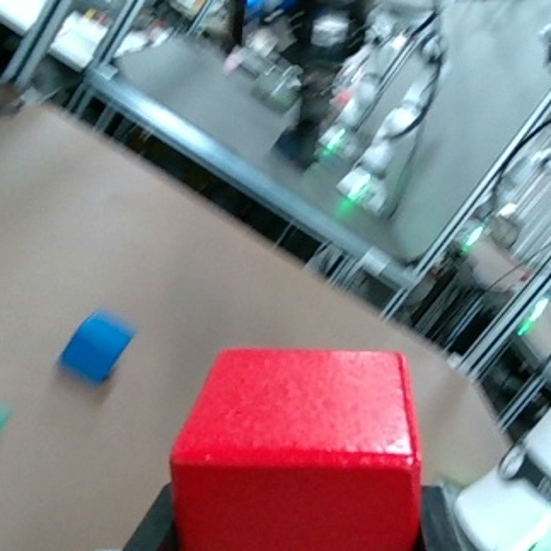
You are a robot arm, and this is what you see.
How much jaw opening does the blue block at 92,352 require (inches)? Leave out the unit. 2.1
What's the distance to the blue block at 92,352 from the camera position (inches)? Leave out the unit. 27.3
